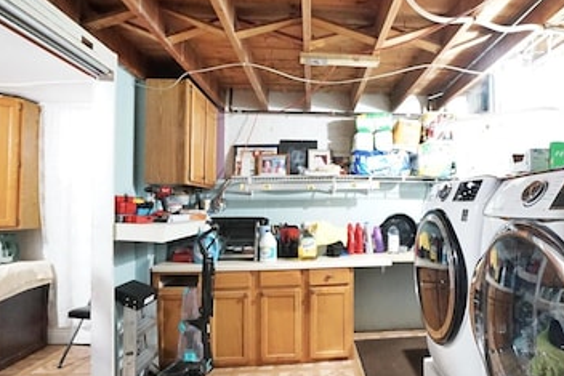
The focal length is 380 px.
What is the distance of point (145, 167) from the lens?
3.12 metres

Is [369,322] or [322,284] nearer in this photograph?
[322,284]

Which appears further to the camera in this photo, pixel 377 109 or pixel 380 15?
pixel 377 109

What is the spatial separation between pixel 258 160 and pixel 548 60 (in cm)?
244

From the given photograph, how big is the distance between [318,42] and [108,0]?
1221mm

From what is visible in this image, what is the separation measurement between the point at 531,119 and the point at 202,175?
2630 mm

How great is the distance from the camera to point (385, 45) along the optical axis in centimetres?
226

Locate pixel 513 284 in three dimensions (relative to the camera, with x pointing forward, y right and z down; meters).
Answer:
(1.04, 0.70, 0.29)

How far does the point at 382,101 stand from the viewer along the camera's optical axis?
3763mm

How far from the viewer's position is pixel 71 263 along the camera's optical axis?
12.2ft

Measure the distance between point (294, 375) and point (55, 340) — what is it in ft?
7.49

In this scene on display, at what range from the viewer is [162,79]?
10.6 feet

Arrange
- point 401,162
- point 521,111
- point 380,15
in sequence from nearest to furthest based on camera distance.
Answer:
1. point 380,15
2. point 521,111
3. point 401,162

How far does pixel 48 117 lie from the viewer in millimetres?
3775

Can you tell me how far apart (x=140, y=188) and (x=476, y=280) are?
260cm

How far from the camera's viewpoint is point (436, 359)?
1.82 meters

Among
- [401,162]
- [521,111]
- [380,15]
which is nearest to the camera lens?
[380,15]

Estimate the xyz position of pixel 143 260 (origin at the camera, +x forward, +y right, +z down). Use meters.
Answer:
(3.14, -0.98, 0.55)

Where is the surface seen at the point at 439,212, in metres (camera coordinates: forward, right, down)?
(1.78, 0.79, 0.12)

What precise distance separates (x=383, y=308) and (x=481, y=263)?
2.47 metres

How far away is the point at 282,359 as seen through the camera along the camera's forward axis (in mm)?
2948

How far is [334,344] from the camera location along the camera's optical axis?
293 cm

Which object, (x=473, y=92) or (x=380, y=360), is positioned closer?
(x=380, y=360)
